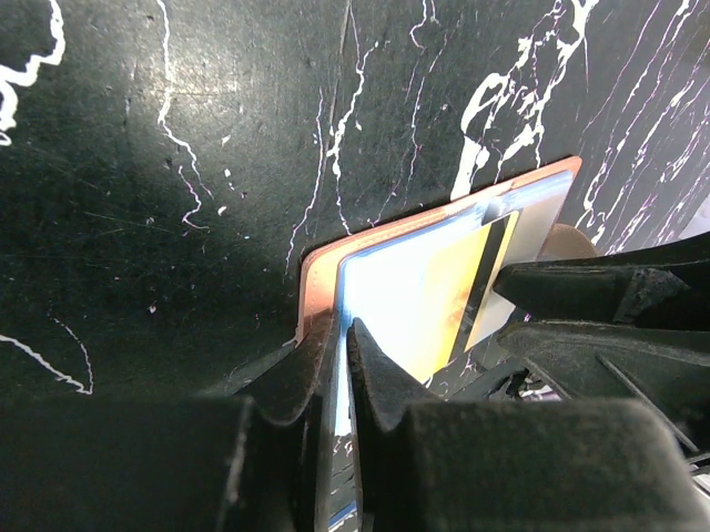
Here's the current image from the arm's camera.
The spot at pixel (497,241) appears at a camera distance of 18.5cm.
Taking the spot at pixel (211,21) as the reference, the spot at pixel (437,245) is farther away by 7.9cm.
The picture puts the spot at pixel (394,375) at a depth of 9.2cm.
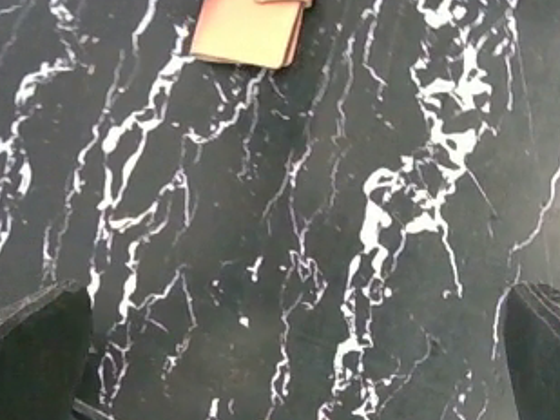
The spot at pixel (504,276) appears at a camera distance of 38.5cm.
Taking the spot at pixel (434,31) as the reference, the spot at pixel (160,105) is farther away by 9.2cm.
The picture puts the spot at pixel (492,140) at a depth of 40.1cm.
